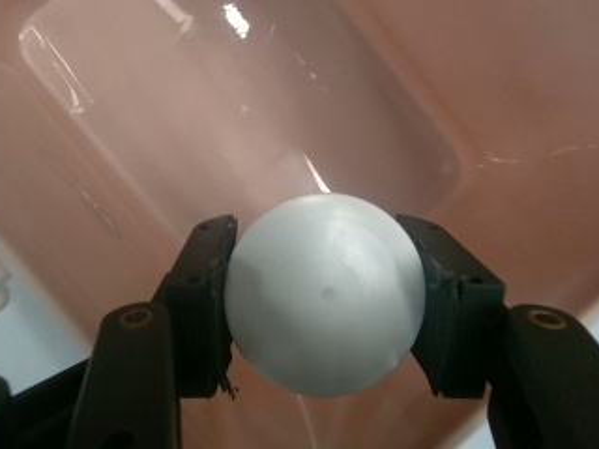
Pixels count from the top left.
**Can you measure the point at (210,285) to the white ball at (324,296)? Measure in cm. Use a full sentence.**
Measured in 3D, the distance from the point at (210,285) to the white ball at (324,296) is 2.3 centimeters.

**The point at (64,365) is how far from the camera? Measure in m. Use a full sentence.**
The point at (64,365) sits 0.200 meters from the camera.

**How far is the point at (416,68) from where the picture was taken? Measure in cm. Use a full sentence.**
The point at (416,68) sits 20.7 centimeters from the camera.

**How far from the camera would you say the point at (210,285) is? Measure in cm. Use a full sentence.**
In this image, the depth of the point at (210,285) is roughly 7.5 centimeters.

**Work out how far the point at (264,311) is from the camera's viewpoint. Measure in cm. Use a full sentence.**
The depth of the point at (264,311) is 8.2 centimeters.

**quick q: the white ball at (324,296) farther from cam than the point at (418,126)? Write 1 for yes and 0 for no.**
0

